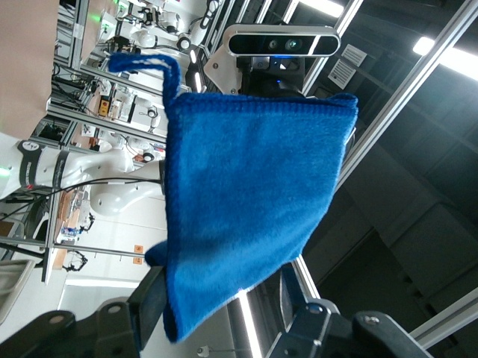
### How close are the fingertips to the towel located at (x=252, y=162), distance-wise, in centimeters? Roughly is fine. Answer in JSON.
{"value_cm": 8}

